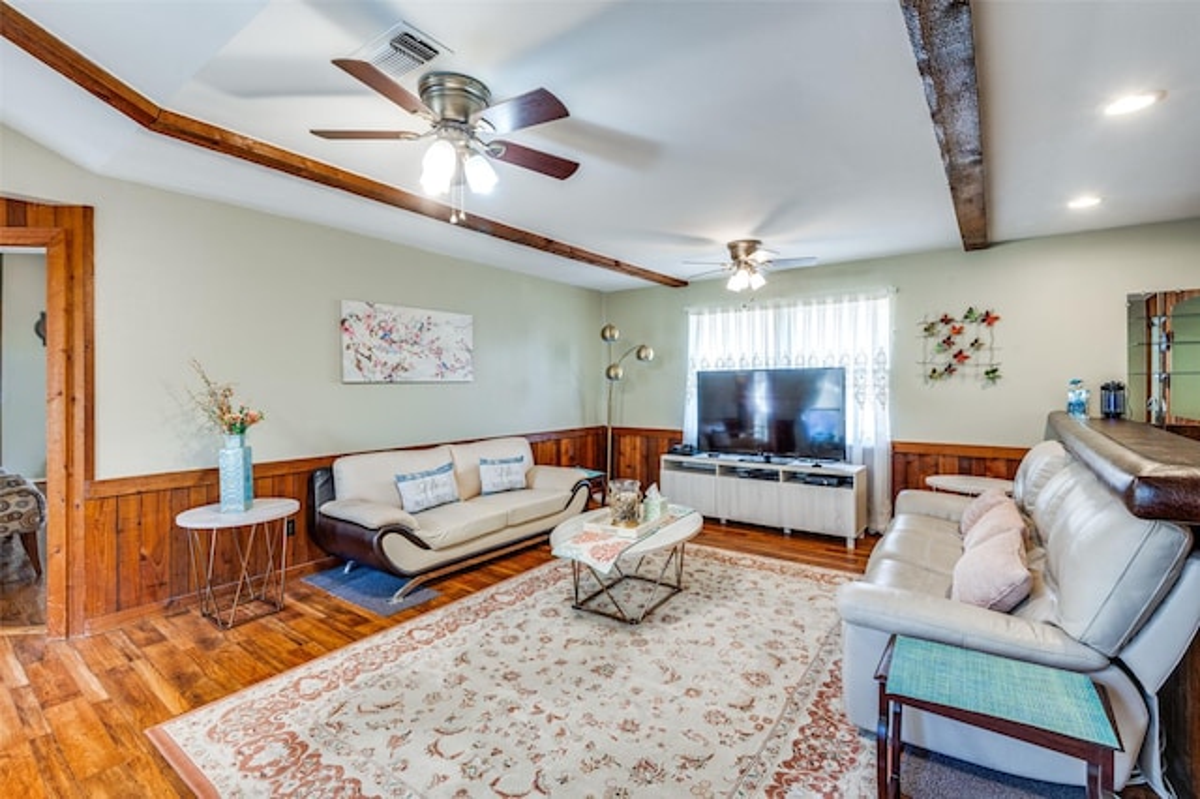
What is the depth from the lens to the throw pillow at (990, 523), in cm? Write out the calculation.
Edge pixels: (962, 542), (1024, 521)
True span across the view ≈ 31.4 cm
Apparent span = √((1024 − 962)² + (542 − 521)²) = 65 px
Focal length ≈ 550 px
Depth = focal length × true span / apparent span = 550 × 31.4 / 65 = 265.7 cm
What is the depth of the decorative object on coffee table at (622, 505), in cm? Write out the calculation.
Edge pixels: (624, 478), (624, 526)
True span across the view ≈ 30.0 cm
Apparent span = 526 − 478 = 48 px
Depth = focal length × true span / apparent span = 550 × 30.0 / 48 = 343.8 cm
